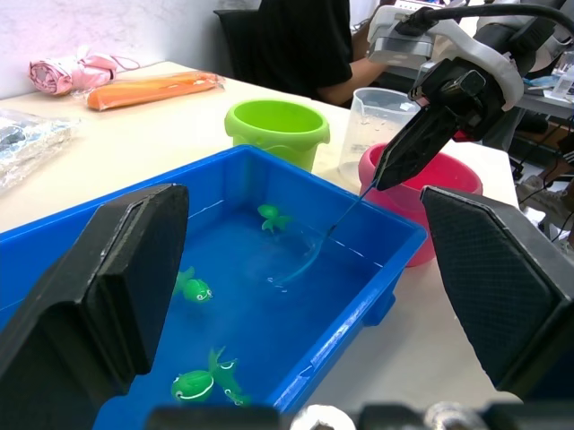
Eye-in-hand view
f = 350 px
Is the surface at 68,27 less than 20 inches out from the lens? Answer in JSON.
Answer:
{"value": false}
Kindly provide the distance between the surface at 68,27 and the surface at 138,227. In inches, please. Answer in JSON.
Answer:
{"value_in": 31.3}
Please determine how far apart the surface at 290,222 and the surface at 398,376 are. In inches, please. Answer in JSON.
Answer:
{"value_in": 6.5}
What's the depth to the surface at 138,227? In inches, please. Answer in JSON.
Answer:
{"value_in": 2.6}
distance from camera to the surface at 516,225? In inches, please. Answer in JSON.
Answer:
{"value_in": 2.7}
